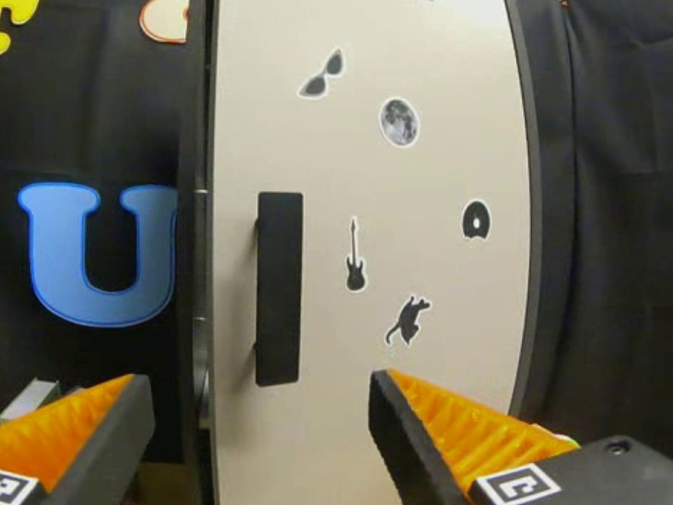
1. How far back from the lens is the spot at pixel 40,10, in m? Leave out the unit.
0.699
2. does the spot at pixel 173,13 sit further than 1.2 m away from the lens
No.
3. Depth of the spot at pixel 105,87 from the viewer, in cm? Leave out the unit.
77.1
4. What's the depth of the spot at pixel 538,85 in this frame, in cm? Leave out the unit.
112.6
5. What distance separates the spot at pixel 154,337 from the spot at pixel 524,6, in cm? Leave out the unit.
138.6
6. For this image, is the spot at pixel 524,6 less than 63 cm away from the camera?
No.
